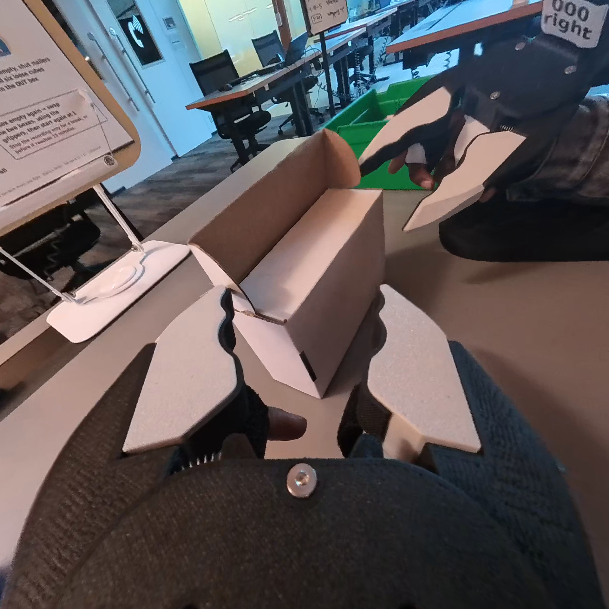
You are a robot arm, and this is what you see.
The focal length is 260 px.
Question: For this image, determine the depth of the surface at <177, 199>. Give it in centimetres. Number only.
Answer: 303.3

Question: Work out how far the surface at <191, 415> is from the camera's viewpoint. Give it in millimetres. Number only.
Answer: 65

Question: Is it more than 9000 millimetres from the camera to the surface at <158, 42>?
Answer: No.

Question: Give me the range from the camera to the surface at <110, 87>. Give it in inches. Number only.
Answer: 139.3

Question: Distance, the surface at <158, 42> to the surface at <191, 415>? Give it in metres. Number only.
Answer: 6.015

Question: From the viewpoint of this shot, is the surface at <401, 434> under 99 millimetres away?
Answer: Yes.

